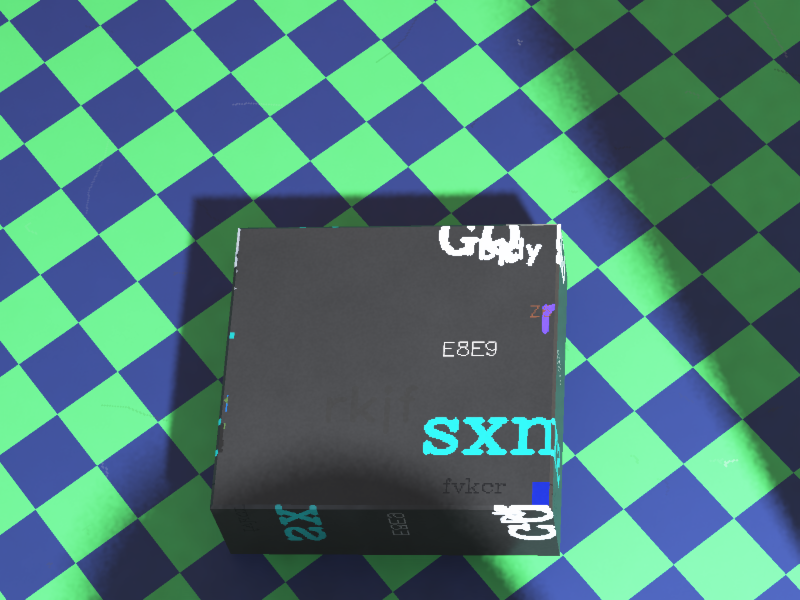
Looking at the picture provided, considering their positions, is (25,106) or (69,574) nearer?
(69,574)

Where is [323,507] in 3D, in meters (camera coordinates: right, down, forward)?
(-0.018, 0.049, 0.584)

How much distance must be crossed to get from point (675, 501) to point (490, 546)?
0.05m

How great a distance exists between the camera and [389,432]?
590mm

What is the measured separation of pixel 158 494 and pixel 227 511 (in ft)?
0.13

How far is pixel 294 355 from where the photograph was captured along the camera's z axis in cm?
60.4

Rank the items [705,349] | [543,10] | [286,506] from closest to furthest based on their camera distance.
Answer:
[286,506]
[705,349]
[543,10]

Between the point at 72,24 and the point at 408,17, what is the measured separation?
9.6 cm

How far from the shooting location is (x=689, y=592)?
593mm

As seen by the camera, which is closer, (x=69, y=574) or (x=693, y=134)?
(x=69, y=574)

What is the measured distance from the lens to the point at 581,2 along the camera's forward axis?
679 mm

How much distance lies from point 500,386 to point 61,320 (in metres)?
0.13

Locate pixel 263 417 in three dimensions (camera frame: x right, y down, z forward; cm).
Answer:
(-3.3, 2.8, 59.6)

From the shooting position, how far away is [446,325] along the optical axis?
602 mm

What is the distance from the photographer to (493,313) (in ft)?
1.98

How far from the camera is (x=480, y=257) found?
2.003 feet

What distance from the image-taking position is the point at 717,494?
1.983 feet
